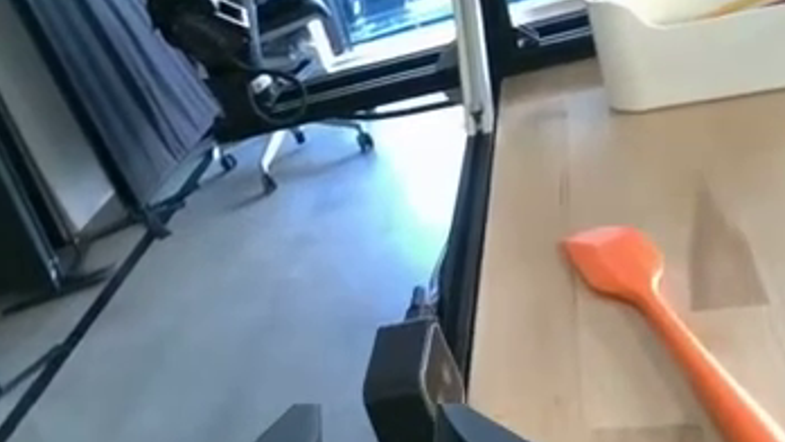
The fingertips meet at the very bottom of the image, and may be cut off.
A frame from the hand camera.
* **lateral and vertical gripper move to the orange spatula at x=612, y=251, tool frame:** Right by 14 cm and down by 5 cm
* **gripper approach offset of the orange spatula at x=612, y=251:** 27 cm
